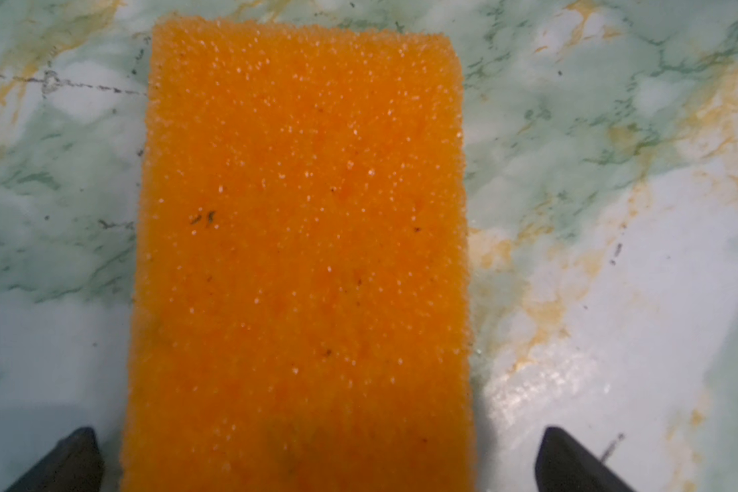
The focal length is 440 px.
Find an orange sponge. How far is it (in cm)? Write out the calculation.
Position in the image: (302, 274)
Opposite edges: (134, 319), (467, 319)
Span in the image = 467 − 134 = 333 px
Real span ≈ 6.7 cm
Distance = focal length × real span / span in the image = 440 × 6.7 / 333 = 8.9 cm
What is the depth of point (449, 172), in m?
0.10
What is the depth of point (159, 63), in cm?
9.4
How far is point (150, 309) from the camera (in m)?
0.09
